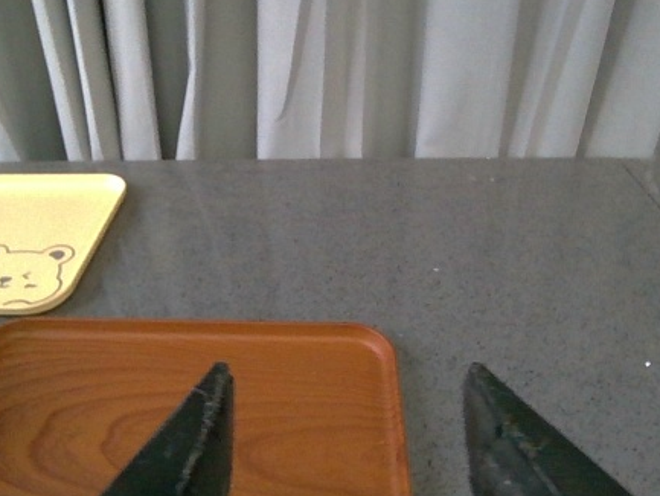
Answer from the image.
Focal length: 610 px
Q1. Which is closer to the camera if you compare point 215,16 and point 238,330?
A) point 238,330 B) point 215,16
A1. A)

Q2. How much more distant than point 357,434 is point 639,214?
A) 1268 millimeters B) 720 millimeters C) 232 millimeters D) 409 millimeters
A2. C)

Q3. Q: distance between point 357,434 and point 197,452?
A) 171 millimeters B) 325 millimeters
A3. B)

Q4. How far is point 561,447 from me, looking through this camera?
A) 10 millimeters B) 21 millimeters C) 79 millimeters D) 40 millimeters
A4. C)

